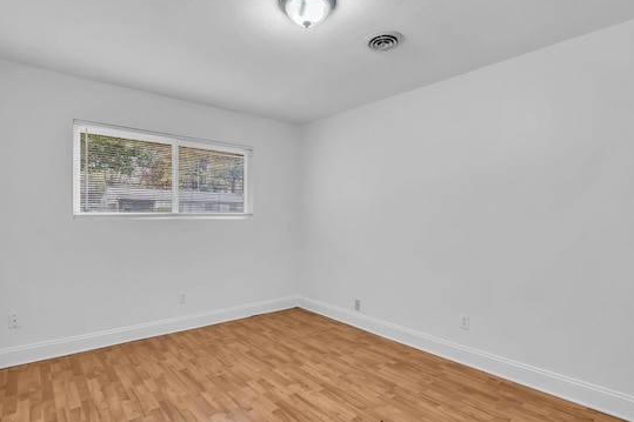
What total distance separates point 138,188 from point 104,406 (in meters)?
2.06

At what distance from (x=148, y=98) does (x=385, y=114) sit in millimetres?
2539

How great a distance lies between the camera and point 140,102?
3.62 metres

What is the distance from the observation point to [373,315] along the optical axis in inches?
154

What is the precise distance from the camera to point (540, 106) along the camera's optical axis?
2623mm

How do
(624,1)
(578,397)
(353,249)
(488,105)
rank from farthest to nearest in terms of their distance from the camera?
1. (353,249)
2. (488,105)
3. (578,397)
4. (624,1)

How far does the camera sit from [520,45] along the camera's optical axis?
8.37 ft

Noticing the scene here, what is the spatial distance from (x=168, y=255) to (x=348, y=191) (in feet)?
7.12

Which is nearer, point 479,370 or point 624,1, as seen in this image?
point 624,1

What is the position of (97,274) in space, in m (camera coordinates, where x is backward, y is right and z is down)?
(-3.38, -2.11, 0.60)

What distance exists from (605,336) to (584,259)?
1.68ft

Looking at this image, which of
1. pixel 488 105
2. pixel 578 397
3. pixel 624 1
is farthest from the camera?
pixel 488 105

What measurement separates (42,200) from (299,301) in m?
3.15

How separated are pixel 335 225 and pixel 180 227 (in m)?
1.83

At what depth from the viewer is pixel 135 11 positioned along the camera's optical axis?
2149 millimetres

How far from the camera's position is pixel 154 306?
3.74 meters

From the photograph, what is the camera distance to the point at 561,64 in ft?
8.21

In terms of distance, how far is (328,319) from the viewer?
439 centimetres

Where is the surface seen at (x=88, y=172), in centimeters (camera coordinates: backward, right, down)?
(-336, -219, -38)

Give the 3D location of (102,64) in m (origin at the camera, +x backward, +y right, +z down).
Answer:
(-2.94, -1.82, -1.25)

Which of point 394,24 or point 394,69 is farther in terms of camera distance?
point 394,69

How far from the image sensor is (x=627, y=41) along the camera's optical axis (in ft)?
7.33

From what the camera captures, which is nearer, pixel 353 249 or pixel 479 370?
pixel 479 370
